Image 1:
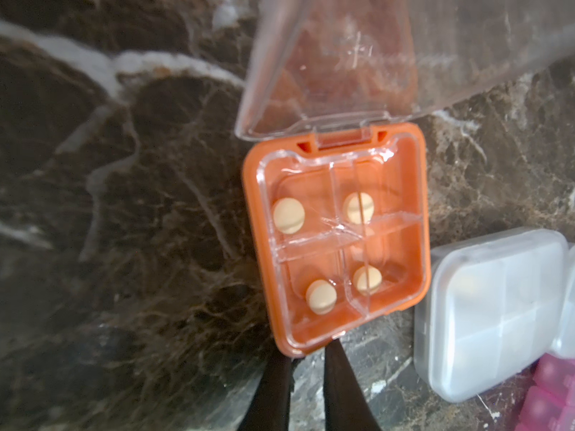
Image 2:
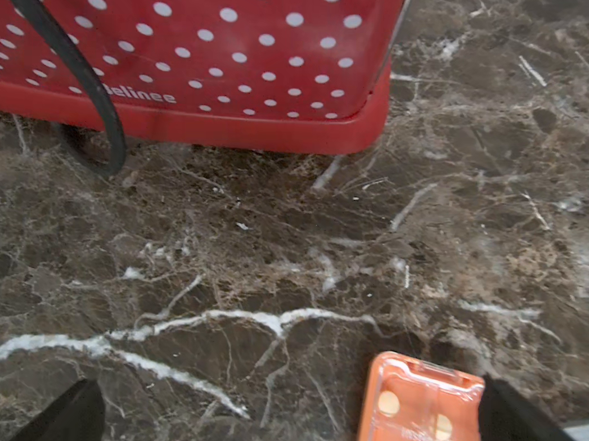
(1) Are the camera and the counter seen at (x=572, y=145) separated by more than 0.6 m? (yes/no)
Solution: no
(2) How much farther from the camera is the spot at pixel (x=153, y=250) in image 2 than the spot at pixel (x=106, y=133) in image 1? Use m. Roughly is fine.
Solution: 0.16 m
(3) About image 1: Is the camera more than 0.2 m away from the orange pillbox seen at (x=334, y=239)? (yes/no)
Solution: no
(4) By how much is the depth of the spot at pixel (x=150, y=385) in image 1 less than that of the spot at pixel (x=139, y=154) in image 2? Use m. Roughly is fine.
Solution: 0.16 m
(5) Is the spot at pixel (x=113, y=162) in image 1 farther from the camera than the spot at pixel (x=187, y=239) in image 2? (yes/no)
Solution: no
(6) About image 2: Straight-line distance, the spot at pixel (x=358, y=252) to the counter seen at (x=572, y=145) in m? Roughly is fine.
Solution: about 0.16 m
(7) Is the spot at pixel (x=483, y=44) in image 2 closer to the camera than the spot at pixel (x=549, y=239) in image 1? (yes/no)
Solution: no
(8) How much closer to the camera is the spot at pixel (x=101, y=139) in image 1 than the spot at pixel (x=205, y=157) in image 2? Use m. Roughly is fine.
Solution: 0.17 m
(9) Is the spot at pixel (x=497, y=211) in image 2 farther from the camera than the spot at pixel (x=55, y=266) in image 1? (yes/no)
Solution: yes
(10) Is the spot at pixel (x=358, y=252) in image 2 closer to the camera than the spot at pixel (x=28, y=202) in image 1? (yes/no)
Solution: no
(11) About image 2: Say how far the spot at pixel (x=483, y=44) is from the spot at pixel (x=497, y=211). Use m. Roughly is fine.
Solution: about 0.12 m
